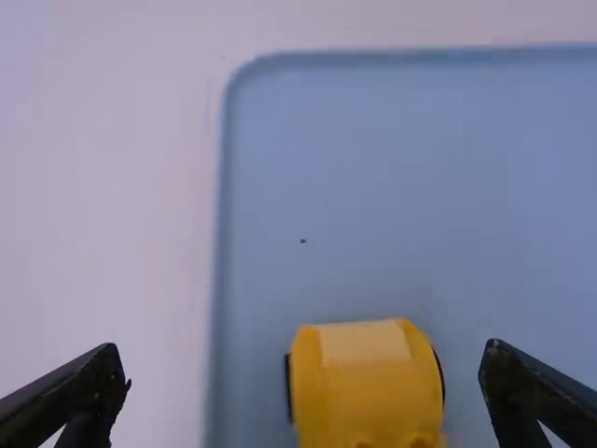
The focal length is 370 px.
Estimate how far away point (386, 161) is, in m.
0.212
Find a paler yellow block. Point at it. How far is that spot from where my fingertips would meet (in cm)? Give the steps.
Where the fingertips would meet: at (302, 362), depth ≈ 9.5 cm
Paler yellow block: at (366, 380), depth ≈ 13.0 cm
Forward = object depth - fingertip depth = 13.0 - 9.5 = 3.5 cm
Right of the fingertips ≈ 2.3 cm
Down from the fingertips ≈ 1.9 cm
Distance = √(forward² + right² + down²) = √(3.5² + 2.3² + 1.9²) = 4.6 cm
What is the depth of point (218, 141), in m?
0.222
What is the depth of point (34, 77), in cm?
24.2
